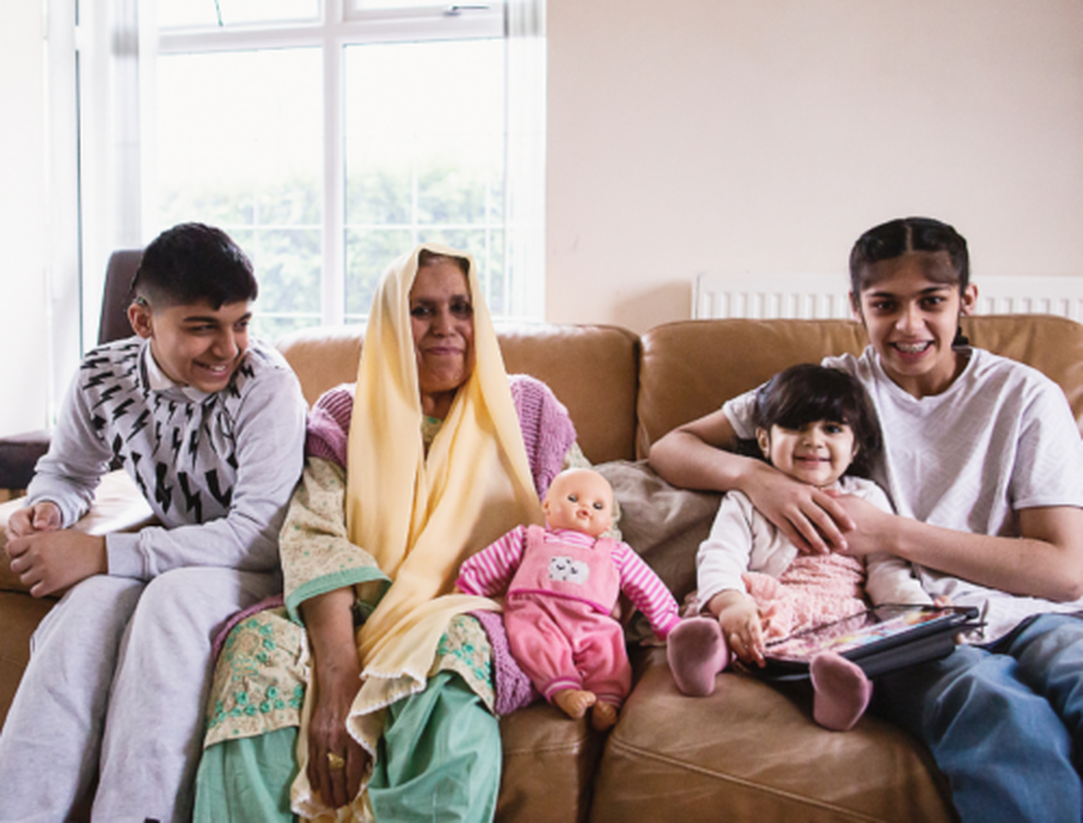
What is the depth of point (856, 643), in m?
1.099
